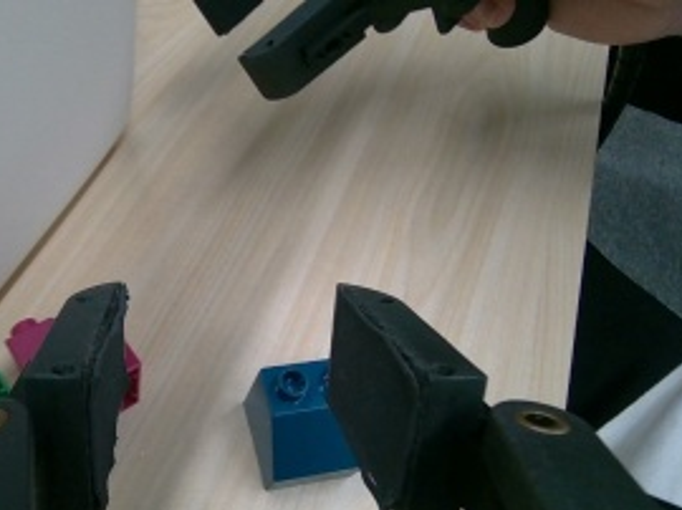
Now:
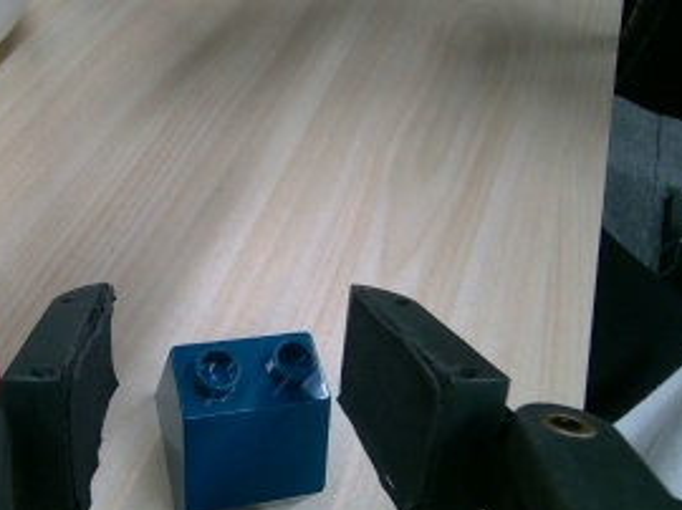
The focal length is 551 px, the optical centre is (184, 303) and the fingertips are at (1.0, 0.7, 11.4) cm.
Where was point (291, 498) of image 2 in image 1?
[343, 471]
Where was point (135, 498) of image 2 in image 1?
[235, 474]
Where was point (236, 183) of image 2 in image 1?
[290, 244]
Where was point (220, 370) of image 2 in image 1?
[294, 383]
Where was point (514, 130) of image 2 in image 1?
[510, 188]
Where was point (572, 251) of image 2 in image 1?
[557, 285]
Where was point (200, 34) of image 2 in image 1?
[256, 126]
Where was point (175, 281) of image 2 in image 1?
[251, 321]
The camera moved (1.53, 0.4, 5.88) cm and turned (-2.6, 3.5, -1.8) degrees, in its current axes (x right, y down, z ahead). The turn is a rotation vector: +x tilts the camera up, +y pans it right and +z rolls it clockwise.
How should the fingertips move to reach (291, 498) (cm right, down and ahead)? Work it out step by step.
In image 1: (343, 471)
Lens distortion: small
Corrected for the turn = (343, 471) rotated by (2.6, -3.5, 1.8) degrees = (301, 446)
Parallax in y = 446 - 498 = -52 px
Pixels from centre = 446 - 303 = 143 px
Depth = (focal length * move down - pixels from centre * move ahead) / parallax = (551 * 0.4 - 143 * 5.88) / (-52) = (220.4 - 840.84) / (-52) = -620.44 / (-52) = 11.9 cm
Right of the camera = (x - centre x) * depth / focal length = (291 - 184) * 11.9 / 551 = 2.3 cm
Down from the camera = (y - centre y) * depth / focal length = (498 - 303) * 11.9 / 551 = 4.2 cm
Offset = (right, down, depth) - fingertips = (2.3, 4.2, 11.9) - (1.0, 0.7, 11.4) = (1.3, 3.5, 0.5) cm
If I closed now, would that point be between the fingertips? no
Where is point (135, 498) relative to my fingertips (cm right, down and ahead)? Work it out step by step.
In image 1: (235, 474)
Lens distortion: small
Corrected for the turn = (235, 474) rotated by (2.6, -3.5, 1.8) degrees = (196, 447)
Parallax in x = 196 - 135 = 61 px
Pixels from centre = 196 - 184 = 12 px
Depth = (focal length * move right - pixels from centre * move ahead) / parallax = (551 * 1.53 - 12 * 5.88) / 61 = (843.03 - 70.56) / 61 = 772.47 / 61 = 12.7 cm
Right of the camera = (x - centre x) * depth / focal length = (135 - 184) * 12.7 / 551 = -1.1 cm
Down from the camera = (y - centre y) * depth / focal length = (498 - 303) * 12.7 / 551 = 4.5 cm
Offset = (right, down, depth) - fingertips = (-1.1, 4.5, 12.7) - (1.0, 0.7, 11.4) = (-2.1, 3.8, 1.3) cm
If I closed now, would that point be between the fingertips? no
